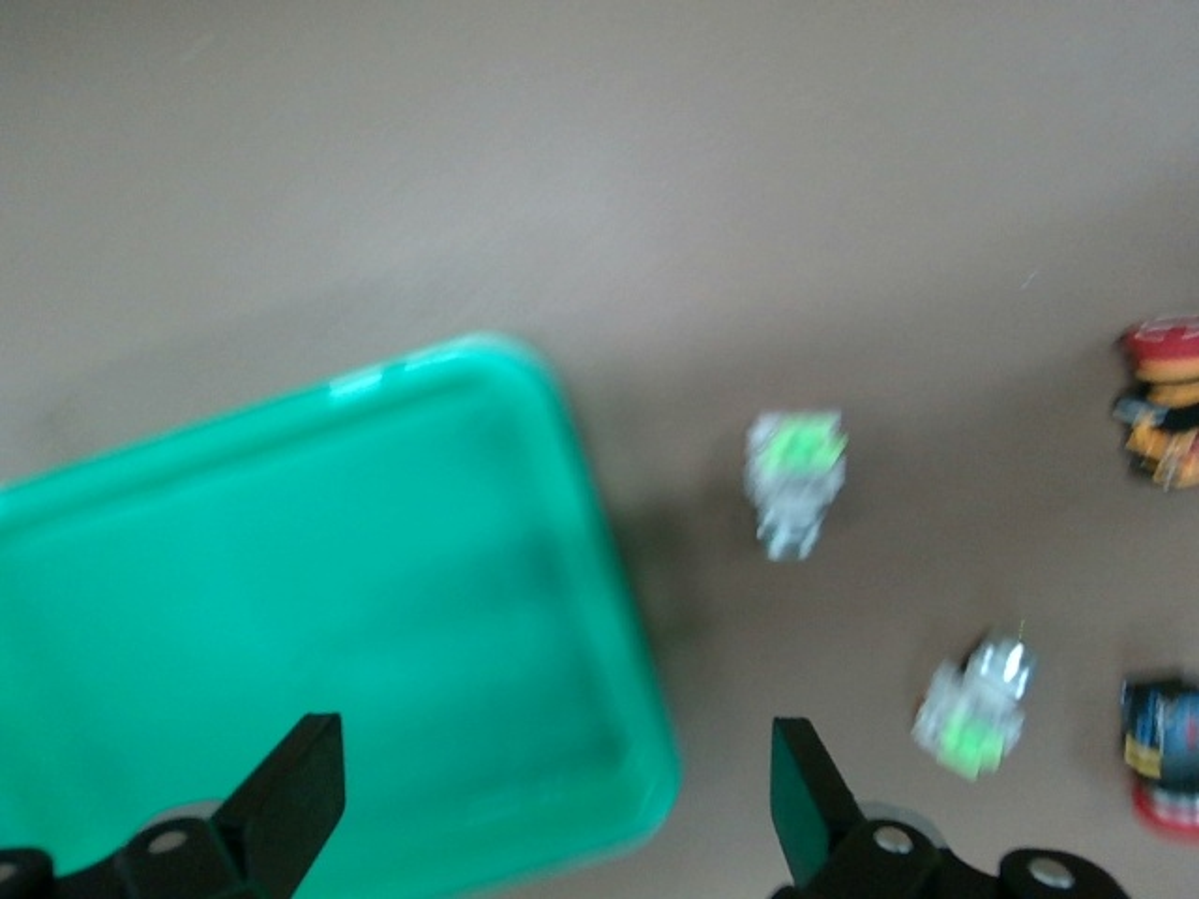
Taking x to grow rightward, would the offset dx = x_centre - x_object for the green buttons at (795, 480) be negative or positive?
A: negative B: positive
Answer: A
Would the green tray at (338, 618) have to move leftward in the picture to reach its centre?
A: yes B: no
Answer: B
